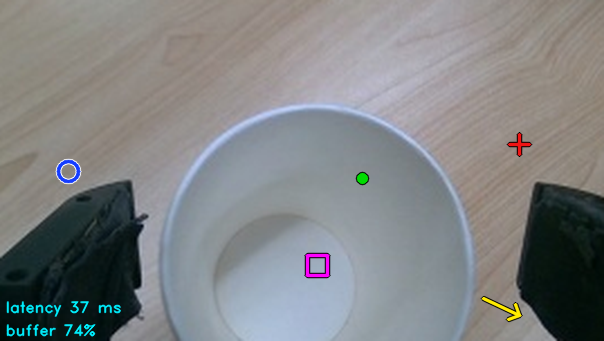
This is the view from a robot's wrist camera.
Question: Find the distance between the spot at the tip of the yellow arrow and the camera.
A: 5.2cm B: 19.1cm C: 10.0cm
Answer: B

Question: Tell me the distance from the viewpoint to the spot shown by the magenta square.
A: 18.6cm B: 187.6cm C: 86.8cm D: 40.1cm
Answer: A

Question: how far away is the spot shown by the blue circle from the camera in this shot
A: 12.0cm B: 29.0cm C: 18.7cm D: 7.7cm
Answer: C

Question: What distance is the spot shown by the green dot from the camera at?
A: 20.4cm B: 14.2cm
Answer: B

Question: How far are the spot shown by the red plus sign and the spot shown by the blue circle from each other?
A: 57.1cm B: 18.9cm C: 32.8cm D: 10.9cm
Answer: B

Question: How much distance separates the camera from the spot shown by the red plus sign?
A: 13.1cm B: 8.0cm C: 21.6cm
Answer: C

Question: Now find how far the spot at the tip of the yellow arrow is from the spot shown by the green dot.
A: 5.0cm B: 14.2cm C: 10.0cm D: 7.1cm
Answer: C

